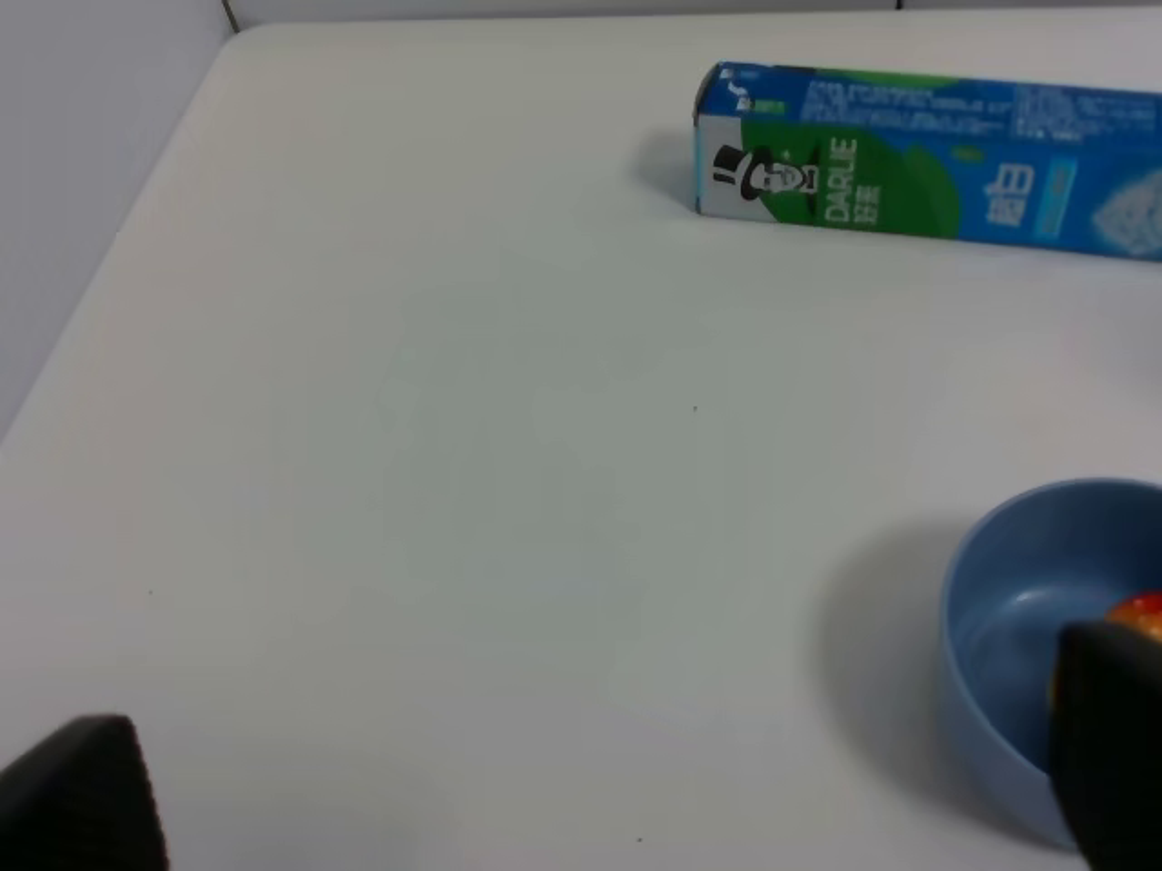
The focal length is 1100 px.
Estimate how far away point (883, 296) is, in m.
0.49
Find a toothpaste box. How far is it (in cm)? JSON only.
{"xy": [885, 153], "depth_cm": 48.5}
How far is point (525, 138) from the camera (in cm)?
58.9
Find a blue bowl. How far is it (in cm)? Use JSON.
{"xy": [1066, 548], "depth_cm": 38.8}
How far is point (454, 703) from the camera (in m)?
0.39
